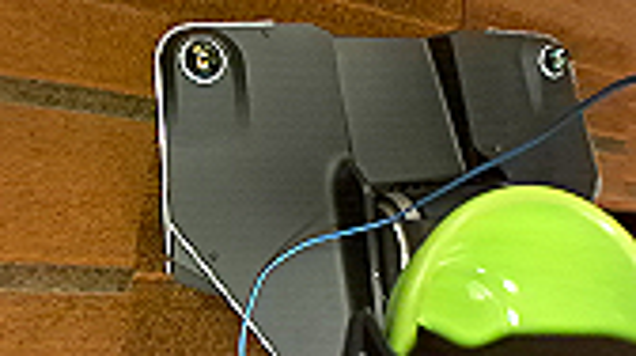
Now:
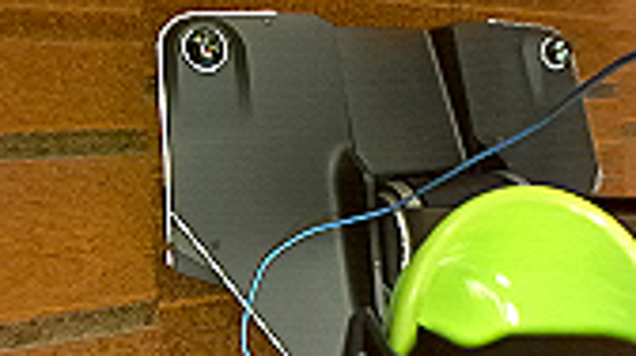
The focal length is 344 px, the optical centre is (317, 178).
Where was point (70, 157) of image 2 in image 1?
[79, 111]
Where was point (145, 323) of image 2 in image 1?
[118, 289]
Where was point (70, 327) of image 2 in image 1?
[42, 278]
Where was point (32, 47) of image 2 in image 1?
[64, 0]
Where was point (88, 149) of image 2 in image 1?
[99, 108]
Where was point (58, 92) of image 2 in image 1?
[80, 47]
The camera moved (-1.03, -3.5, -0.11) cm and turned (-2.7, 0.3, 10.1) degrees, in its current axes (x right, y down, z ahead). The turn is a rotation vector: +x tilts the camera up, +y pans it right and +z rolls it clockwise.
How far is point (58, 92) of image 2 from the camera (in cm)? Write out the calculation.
Match in image 1: (80, 47)
Lens distortion: small
With the camera's turn undone = (80, 47) rotated by (2.7, -0.3, -10.1) degrees = (52, 73)
Disparity in y = 73 - 92 = -19 px
Pixels from centre = 73 - 178 = -105 px
Depth = (focal length * move down - pixels from centre * move ahead) / disparity = (344 * (-3.5) - (-105) * (-0.11)) / (-19) = (-1204 - 11.55) / (-19) = -1215.55 / (-19) = 64.0 cm
